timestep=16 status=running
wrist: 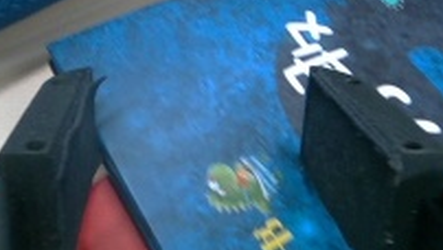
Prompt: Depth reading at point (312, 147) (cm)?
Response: 9.5 cm

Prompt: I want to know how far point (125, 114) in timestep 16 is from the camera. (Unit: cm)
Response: 9.6 cm

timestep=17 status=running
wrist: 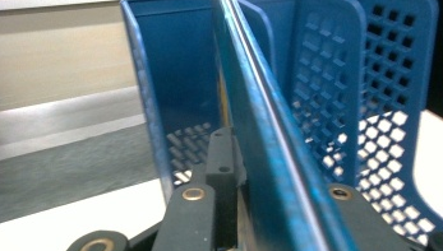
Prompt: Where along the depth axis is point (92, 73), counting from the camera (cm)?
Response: 134.9 cm

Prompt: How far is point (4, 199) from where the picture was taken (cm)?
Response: 119.7 cm

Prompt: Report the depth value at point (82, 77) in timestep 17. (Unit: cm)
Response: 134.2 cm

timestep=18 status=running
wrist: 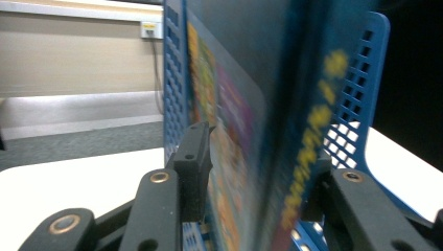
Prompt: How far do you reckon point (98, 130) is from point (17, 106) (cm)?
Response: 61.7 cm

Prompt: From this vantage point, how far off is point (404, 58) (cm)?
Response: 115.5 cm

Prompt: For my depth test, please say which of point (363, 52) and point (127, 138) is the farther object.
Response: point (127, 138)

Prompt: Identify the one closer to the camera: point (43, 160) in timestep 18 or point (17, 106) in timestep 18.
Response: point (43, 160) in timestep 18

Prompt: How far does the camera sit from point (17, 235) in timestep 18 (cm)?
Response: 26.1 cm

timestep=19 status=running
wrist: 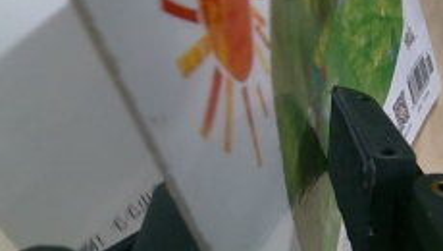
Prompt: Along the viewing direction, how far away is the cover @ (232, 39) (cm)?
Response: 6.3 cm

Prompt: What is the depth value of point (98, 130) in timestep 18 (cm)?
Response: 147.5 cm

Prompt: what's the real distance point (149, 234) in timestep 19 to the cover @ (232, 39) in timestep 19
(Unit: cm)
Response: 3.2 cm

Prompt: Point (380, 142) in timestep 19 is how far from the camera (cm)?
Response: 7.5 cm

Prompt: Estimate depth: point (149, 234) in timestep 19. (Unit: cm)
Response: 6.6 cm

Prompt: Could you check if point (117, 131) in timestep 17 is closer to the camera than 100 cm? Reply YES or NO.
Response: NO

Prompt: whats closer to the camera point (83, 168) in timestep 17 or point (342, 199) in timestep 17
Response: point (342, 199) in timestep 17

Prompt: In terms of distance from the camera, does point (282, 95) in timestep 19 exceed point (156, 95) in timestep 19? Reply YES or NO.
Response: YES

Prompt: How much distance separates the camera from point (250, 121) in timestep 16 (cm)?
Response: 10.2 cm

